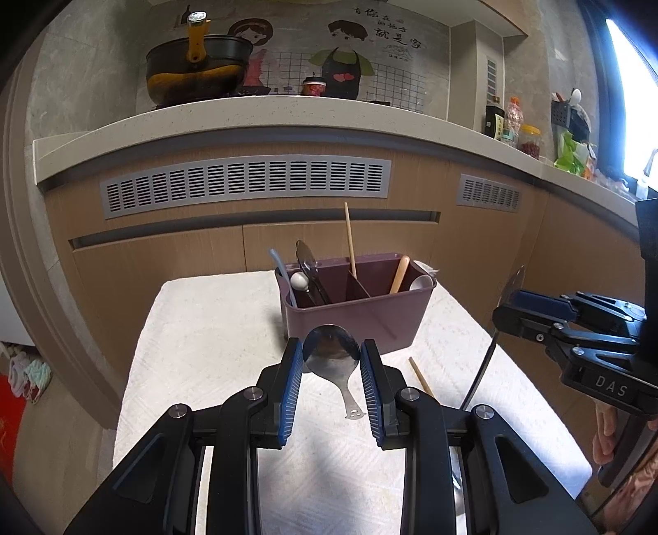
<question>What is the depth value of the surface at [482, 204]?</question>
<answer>53.7 cm.</answer>
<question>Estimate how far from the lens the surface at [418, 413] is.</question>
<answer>6.5 cm.</answer>
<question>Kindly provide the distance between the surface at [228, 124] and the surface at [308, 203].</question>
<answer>20.1 cm.</answer>
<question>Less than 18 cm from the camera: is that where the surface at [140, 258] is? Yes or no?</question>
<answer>No.</answer>
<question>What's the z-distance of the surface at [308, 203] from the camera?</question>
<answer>44.2 cm.</answer>
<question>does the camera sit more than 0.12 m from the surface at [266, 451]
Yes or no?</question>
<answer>Yes.</answer>
